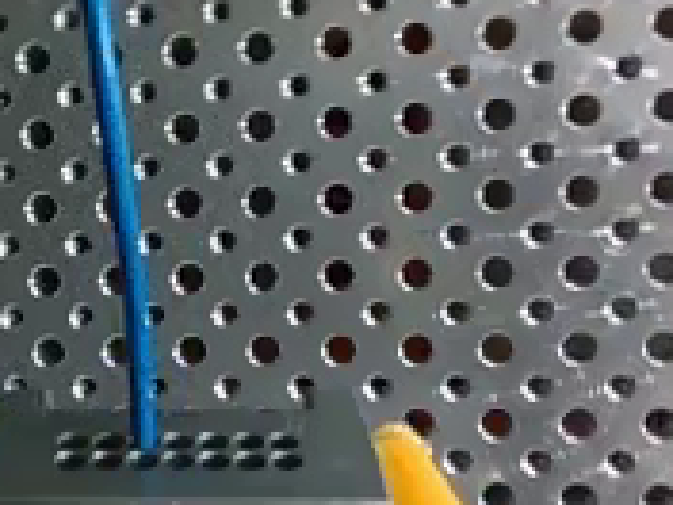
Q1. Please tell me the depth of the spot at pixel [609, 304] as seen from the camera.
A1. 12.1 inches

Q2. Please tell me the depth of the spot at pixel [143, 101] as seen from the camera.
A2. 12.1 inches

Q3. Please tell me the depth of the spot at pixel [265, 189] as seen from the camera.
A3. 12.2 inches

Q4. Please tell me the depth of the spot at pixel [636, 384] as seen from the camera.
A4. 12.2 inches

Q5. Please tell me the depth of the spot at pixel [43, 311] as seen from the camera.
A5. 12.2 inches

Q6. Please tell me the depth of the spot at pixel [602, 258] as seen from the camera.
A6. 12.0 inches

